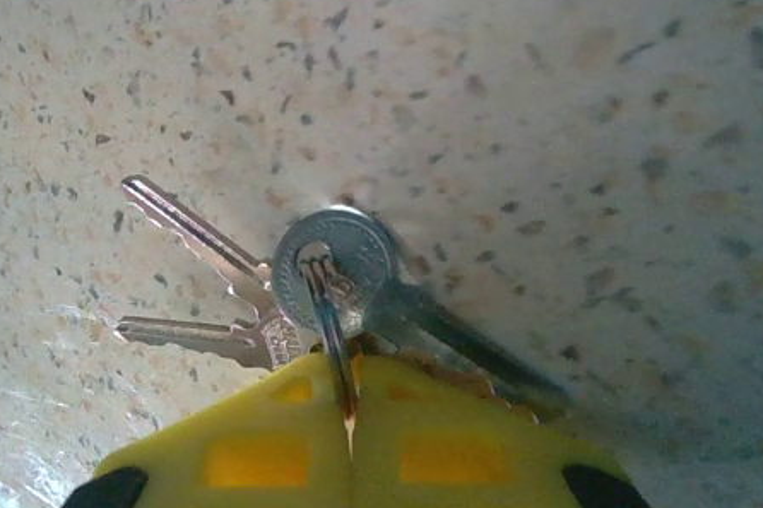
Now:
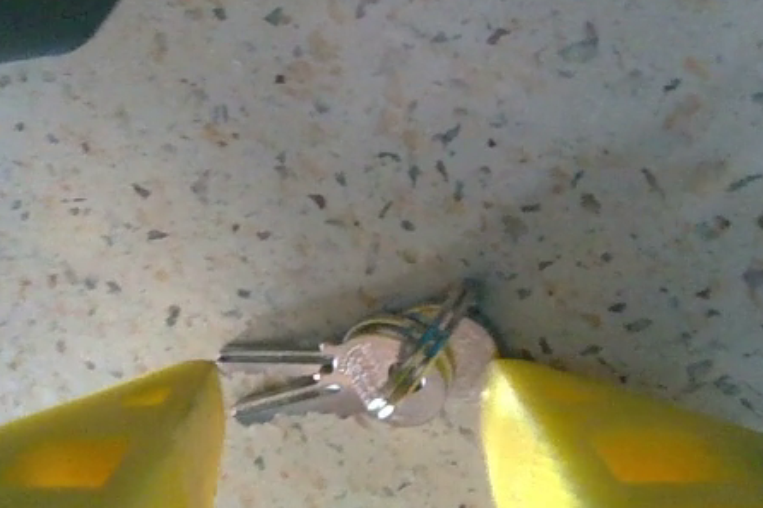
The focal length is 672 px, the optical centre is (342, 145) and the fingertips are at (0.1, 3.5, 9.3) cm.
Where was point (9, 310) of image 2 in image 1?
out of view
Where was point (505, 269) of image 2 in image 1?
[397, 165]
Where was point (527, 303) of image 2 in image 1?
[420, 203]
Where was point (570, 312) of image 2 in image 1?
[462, 212]
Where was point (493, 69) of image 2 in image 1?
out of view
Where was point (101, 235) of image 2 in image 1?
[61, 141]
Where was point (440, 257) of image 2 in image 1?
[337, 153]
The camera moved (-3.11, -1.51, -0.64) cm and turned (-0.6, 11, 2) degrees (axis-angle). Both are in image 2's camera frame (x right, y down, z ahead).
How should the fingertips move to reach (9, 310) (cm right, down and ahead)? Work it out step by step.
Match in image 1: out of view, so can't triangulate
Depth: about 12.7 cm
Right of the camera = (x - centre x) * depth / focal length = (9 - 342) * 12.7 / 672 = -6.3 cm
Down from the camera = (y - centre y) * depth / focal length = (310 - 145) * 12.7 / 672 = 3.1 cm
From the fingertips = (right, down, depth) - fingertips = (-6.3, 3.1, 12.7) - (0.1, 3.5, 9.3) = (-6.4, -0.4, 3.4) cm
Between the fingers? no
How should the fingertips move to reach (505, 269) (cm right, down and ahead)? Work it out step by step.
Match in image 1: (397, 165)
Lens distortion: small
With the camera's turn undone = (397, 165) rotated by (0.6, -11, -2) degrees = (268, 158)
Disparity in x = 268 - 505 = -237 px
Pixels from centre = 268 - 342 = -74 px
Depth = (focal length * move right - pixels from centre * move ahead) / disparity = (672 * (-3.11) - (-74) * (-0.64)) / (-237) = (-2089.92 - 47.36) / (-237) = -2137.28 / (-237) = 9.0 cm
Right of the camera = (x - centre x) * depth / focal length = (505 - 342) * 9.0 / 672 = 2.2 cm
Down from the camera = (y - centre y) * depth / focal length = (269 - 145) * 9.0 / 672 = 1.7 cm
From the fingertips = (right, down, depth) - fingertips = (2.2, 1.7, 9.0) - (0.1, 3.5, 9.3) = (2.1, -1.8, -0.3) cm
Between the fingers? maybe
